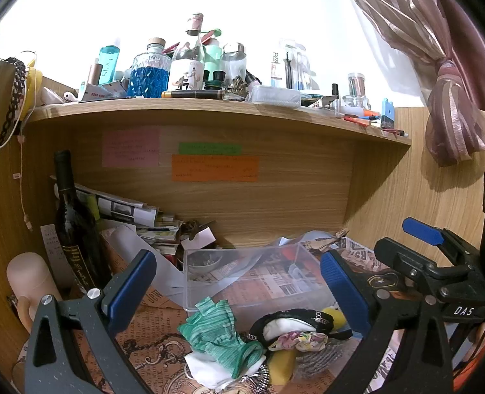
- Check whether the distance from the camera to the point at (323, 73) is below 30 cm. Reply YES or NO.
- NO
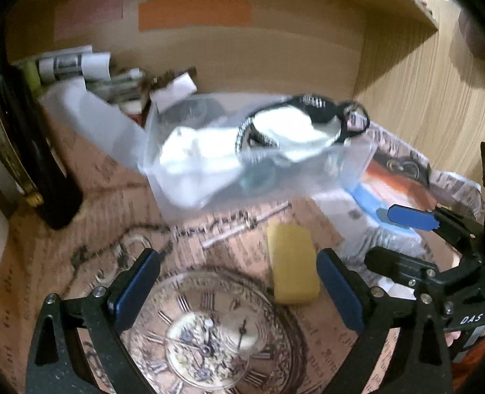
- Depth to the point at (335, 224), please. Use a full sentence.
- From where the picture was taken, the point at (335, 224) is about 20.0 cm away.
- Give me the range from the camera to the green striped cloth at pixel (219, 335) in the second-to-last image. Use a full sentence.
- By my estimate, the green striped cloth at pixel (219, 335) in the second-to-last image is 19.8 cm from the camera.
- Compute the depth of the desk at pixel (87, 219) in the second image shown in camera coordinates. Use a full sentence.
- The z-distance from the camera to the desk at pixel (87, 219) in the second image shown is 17.7 cm.
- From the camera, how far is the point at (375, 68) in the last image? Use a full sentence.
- The camera sees the point at (375, 68) in the last image at a depth of 33.3 cm.
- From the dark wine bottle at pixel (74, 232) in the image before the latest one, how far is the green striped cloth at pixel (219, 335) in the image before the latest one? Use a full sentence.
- The segment joining the dark wine bottle at pixel (74, 232) in the image before the latest one and the green striped cloth at pixel (219, 335) in the image before the latest one has a length of 24.0 cm.
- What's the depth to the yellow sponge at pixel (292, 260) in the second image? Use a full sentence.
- The camera is separated from the yellow sponge at pixel (292, 260) in the second image by 13.7 cm.
